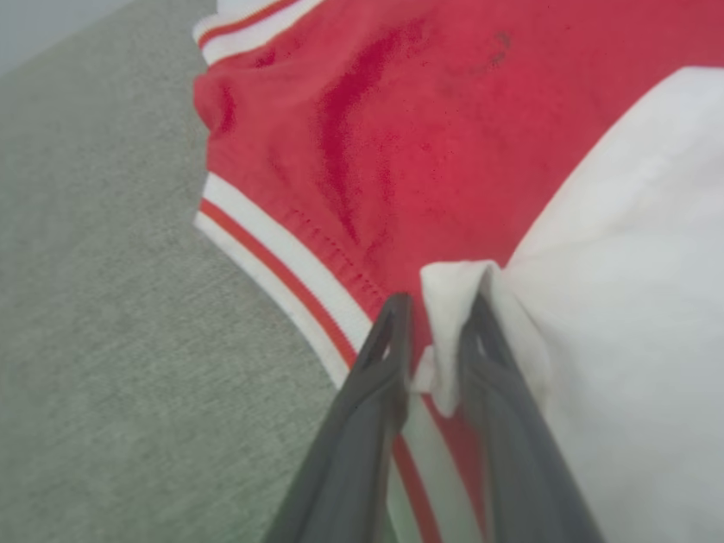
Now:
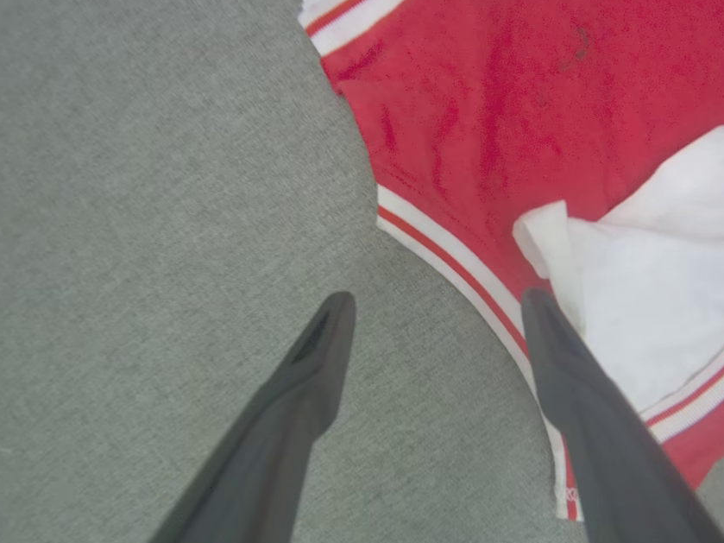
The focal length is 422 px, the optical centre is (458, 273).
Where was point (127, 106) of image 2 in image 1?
[80, 242]
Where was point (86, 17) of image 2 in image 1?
[82, 144]
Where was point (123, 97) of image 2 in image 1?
[80, 231]
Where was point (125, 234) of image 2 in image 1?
[9, 416]
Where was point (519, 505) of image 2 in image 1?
out of view
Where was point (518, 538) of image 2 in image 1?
out of view
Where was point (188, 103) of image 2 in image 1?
[149, 241]
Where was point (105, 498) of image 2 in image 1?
out of view
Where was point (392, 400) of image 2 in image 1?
out of view
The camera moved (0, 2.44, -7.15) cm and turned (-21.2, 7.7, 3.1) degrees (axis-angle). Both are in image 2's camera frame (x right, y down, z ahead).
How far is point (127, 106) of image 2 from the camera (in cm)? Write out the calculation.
In image 1: (80, 242)
Lens distortion: too large to triangulate
Estimated depth ≈ 17.7 cm
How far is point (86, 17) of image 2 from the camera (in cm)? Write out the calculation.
In image 1: (82, 144)
Lens distortion: too large to triangulate
Estimated depth ≈ 18.1 cm
